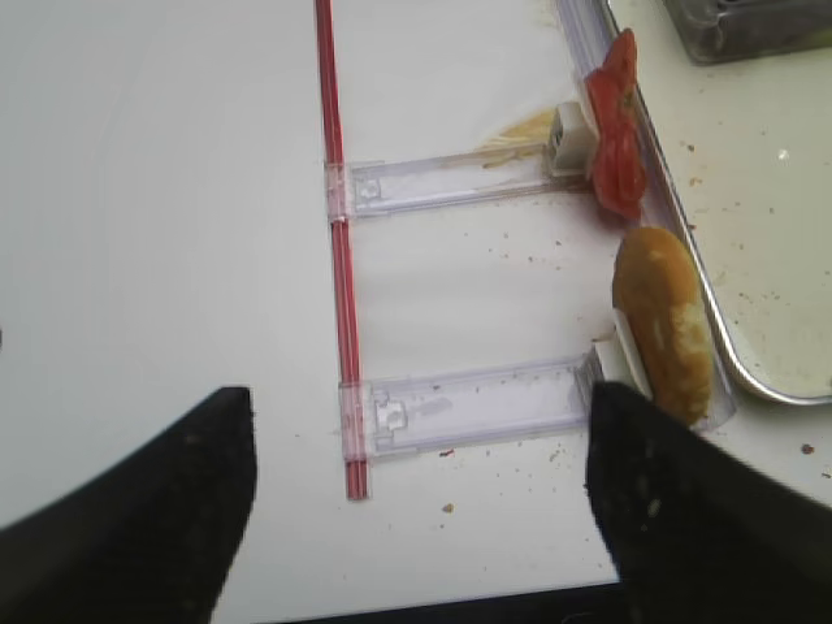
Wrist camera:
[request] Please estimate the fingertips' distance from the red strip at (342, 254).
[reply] 25.1 centimetres.
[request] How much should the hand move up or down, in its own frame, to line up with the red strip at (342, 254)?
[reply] 4.8 centimetres down.
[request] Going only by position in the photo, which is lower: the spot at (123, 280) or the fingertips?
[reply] The fingertips.
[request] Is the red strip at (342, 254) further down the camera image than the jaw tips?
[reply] No.
